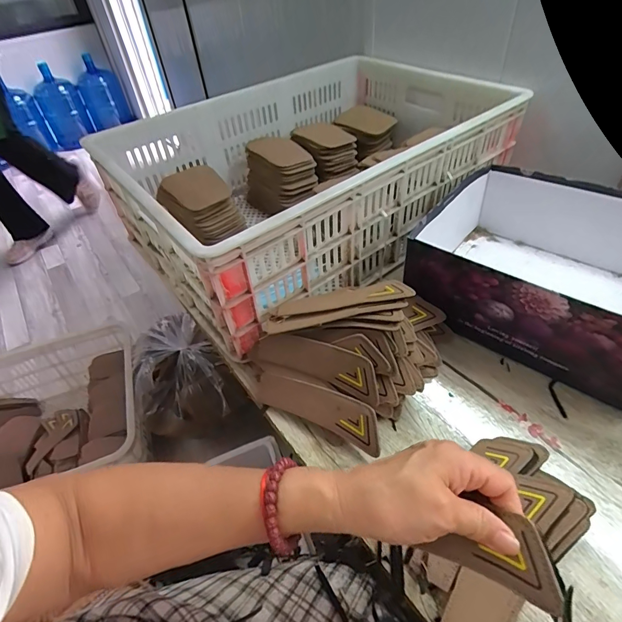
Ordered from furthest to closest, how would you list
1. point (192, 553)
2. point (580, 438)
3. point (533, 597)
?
point (580, 438), point (192, 553), point (533, 597)

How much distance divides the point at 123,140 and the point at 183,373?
1.606 feet

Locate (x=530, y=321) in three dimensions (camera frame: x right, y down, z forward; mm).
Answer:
(244, 11, 432)

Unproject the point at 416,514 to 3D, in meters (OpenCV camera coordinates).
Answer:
(0.062, 0.119, 0.228)

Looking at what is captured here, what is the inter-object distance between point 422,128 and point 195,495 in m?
0.781

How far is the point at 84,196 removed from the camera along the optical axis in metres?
2.231

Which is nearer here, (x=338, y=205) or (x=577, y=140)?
(x=338, y=205)

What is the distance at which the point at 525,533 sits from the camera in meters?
0.238

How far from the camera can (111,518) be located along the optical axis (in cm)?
25.4

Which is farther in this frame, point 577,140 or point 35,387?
point 35,387

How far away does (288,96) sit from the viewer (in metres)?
0.809

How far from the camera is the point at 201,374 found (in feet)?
2.919

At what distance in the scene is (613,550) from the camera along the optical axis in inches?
13.20

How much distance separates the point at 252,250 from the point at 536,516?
0.361m

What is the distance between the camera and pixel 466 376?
47.6 centimetres

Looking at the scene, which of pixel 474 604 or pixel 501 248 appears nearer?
pixel 474 604

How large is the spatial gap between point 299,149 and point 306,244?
449 mm

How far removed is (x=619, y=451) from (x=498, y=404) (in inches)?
4.63

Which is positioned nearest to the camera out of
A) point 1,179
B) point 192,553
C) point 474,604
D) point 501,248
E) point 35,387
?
point 192,553

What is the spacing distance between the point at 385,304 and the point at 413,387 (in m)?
0.095

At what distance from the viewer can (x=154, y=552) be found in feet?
0.848

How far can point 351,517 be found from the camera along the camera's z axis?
0.771 feet

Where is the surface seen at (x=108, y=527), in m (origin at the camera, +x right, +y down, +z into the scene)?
(-0.132, 0.141, 0.254)
